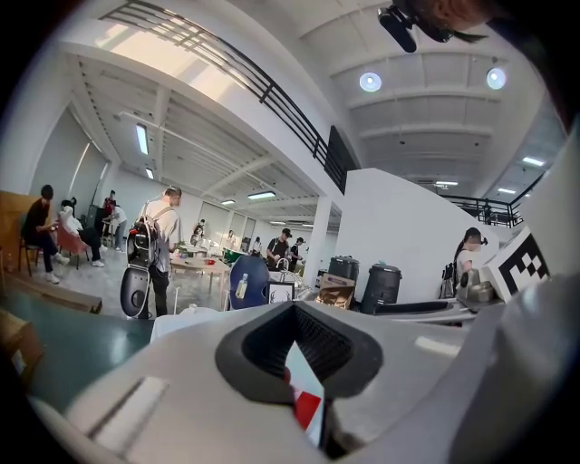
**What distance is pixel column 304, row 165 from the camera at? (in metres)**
Approximately 2.145 metres.

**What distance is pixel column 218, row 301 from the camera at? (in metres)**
Approximately 2.368 metres.

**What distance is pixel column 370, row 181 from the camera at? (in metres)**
Approximately 3.191 metres.

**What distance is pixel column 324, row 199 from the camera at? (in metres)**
Approximately 2.887 metres.

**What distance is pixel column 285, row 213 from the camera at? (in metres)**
Approximately 5.214 metres.

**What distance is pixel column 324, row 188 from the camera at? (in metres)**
Approximately 2.693 metres.

